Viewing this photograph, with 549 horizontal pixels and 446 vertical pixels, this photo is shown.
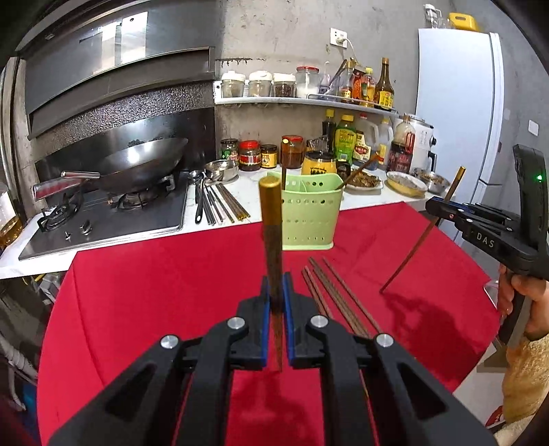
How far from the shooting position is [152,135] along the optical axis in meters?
0.652

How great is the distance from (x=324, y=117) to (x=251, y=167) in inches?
15.74

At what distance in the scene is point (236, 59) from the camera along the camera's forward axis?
0.585 metres

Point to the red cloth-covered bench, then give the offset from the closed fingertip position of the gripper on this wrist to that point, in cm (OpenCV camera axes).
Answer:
(154, 292), offset (-20.6, 7.1, 18.3)

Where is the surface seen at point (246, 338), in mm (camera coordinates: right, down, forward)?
(-10, 40, 72)

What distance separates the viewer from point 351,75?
657 mm

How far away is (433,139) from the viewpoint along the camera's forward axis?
75.4 centimetres

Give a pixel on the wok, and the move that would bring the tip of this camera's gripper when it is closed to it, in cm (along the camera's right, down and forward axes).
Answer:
[144,164], offset (-31.2, -19.5, 29.2)

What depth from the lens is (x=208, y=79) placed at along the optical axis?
1.889ft

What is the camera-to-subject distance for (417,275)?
0.352m

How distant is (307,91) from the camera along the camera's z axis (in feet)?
2.103

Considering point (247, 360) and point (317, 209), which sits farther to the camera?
point (317, 209)

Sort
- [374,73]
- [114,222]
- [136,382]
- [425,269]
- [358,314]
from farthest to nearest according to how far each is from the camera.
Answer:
[374,73]
[114,222]
[425,269]
[358,314]
[136,382]

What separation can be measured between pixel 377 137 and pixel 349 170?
46.7 cm

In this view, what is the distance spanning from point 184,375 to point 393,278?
345 mm

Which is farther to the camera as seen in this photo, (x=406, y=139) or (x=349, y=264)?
(x=406, y=139)

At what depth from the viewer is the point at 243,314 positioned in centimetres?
8.5

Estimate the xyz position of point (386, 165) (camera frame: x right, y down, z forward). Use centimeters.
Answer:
(53.9, -31.3, 87.7)

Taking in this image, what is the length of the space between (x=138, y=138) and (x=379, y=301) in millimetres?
909
